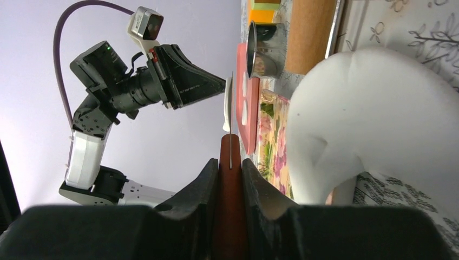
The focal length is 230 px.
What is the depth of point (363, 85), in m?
0.101
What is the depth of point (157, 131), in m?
0.907
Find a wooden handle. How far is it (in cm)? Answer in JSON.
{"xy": [313, 12], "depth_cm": 13.7}
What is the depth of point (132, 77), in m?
0.391
